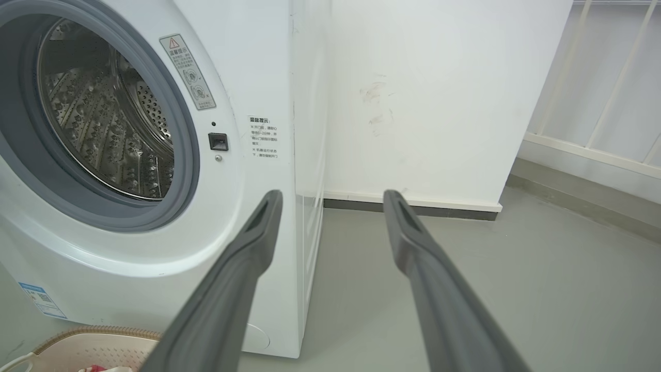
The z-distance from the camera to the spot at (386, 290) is 69.8 cm.
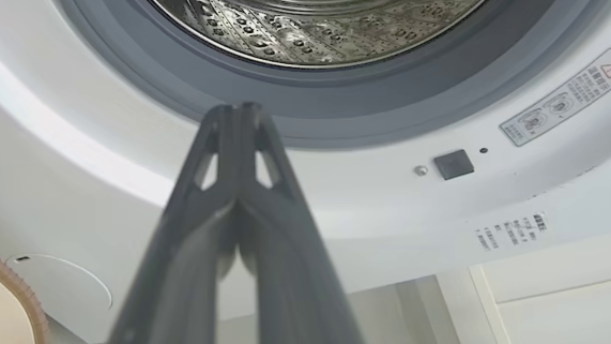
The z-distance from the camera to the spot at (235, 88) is 38.3 cm.
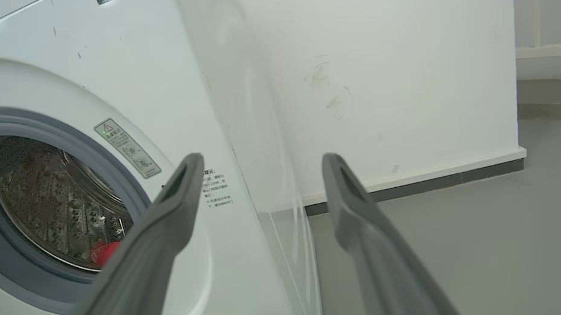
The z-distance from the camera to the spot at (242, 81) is 44.9 cm.
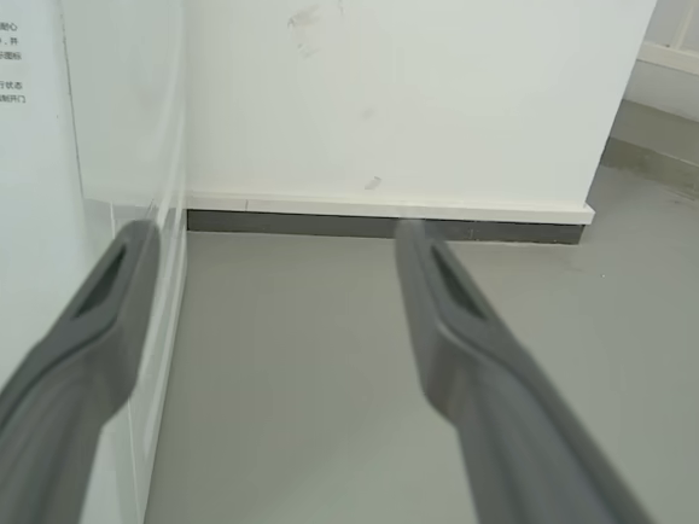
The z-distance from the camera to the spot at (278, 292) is 90.1 cm.
